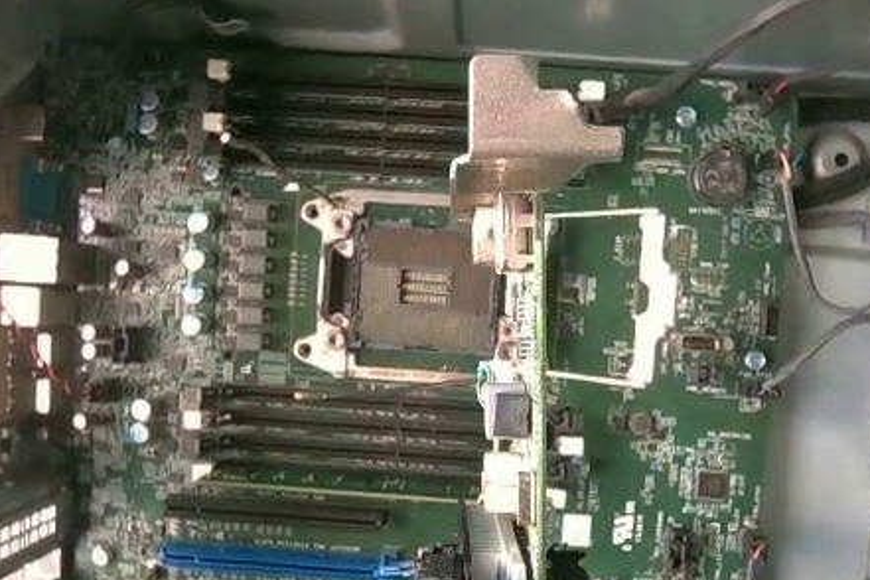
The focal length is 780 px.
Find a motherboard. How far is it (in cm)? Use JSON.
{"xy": [324, 383], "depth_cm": 31.7}
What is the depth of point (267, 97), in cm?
30.9
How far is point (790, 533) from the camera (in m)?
0.33
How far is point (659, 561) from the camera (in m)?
0.32
